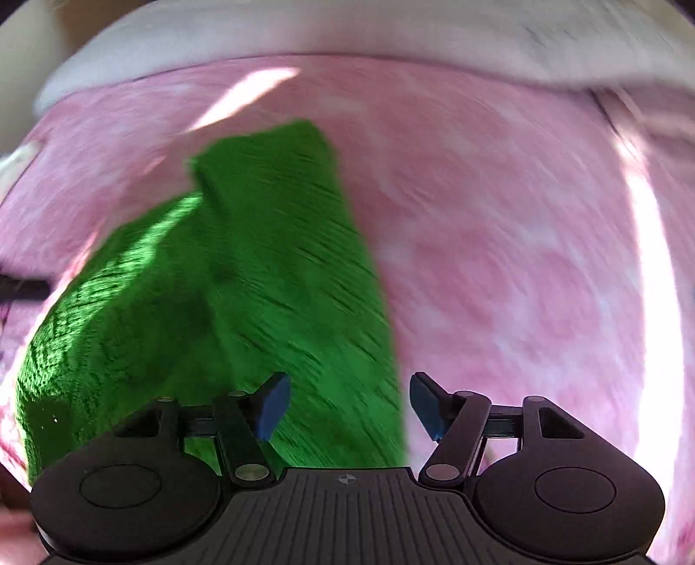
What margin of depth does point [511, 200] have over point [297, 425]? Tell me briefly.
It's 3.4 inches deeper.
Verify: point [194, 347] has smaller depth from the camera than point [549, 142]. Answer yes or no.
Yes.
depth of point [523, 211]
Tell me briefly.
About 9.7 inches.
